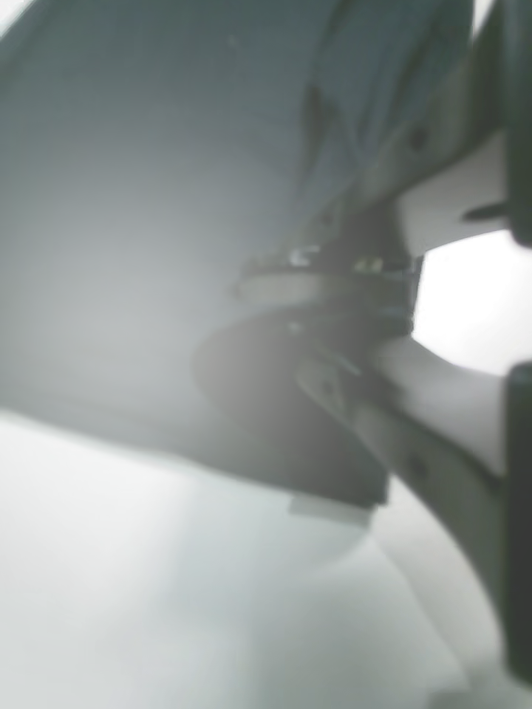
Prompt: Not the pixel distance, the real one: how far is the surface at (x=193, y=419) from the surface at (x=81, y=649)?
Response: 3.4 inches

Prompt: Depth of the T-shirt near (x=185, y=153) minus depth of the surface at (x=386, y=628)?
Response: 2.5 inches

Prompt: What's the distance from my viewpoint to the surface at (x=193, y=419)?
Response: 6.2 inches

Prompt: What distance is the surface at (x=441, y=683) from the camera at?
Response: 5.5 inches

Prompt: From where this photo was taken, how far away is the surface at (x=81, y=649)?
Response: 6.0 inches

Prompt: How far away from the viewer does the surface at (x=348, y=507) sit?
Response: 6.1 inches

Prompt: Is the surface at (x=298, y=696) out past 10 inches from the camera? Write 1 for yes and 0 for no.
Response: 0

